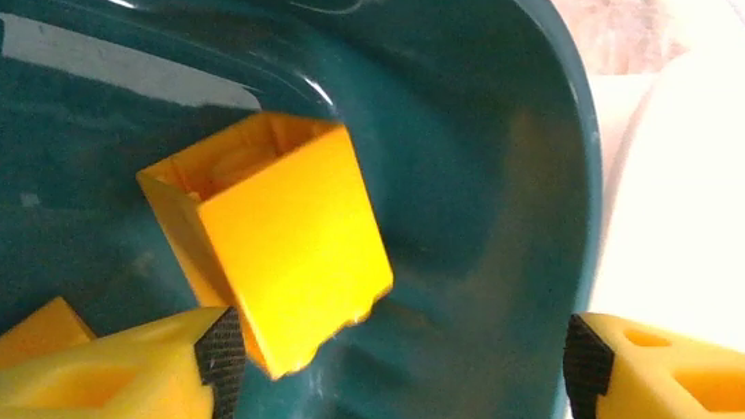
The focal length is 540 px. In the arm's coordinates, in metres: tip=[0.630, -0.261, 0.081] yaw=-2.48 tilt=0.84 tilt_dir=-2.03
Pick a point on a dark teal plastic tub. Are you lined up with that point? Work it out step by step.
Dark teal plastic tub: pixel (506, 81)
Going straight down, the gripper lands at: (337, 303)
Offset right in the image ≈ 0.024 m
Offset up in the image ≈ 0.044 m
Image right, in the arm's axes = (cos(yaw), sin(yaw)) = (cos(-2.48), sin(-2.48)) = (-0.789, -0.614)
Image up, in the arm's axes = (-sin(yaw), cos(yaw)) = (0.614, -0.789)
Move = offset right × image right + offset up × image up = 0.024 × (-0.789, -0.614) + 0.044 × (0.614, -0.789) = (0.008, -0.049) m
New position = tip + move = (0.630, -0.261) + (0.008, -0.049) = (0.638, -0.310) m
Length of the move = √(0.008² + (-0.049)²) = 0.050 m
Lined up (within 0.02 m)? 0.050 ≥ 0.02, so no
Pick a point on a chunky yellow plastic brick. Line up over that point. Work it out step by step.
Chunky yellow plastic brick: pixel (280, 238)
Going straight down, the gripper lands at: (337, 303)
Offset right in the image ≈ -0.012 m
Offset up in the image ≈ 0.016 m
Image right, in the arm's axes = (cos(yaw), sin(yaw)) = (cos(-2.48), sin(-2.48)) = (-0.789, -0.614)
Image up, in the arm's axes = (-sin(yaw), cos(yaw)) = (0.614, -0.789)
Move = offset right × image right + offset up × image up = -0.012 × (-0.789, -0.614) + 0.016 × (0.614, -0.789) = (0.019, -0.005) m
New position = tip + move = (0.630, -0.261) + (0.019, -0.005) = (0.649, -0.266) m
Length of the move = √(0.019² + (-0.005)²) = 0.01965 m
Already lined up (within 0.02 m)? 0.01965 < 0.02, so yes
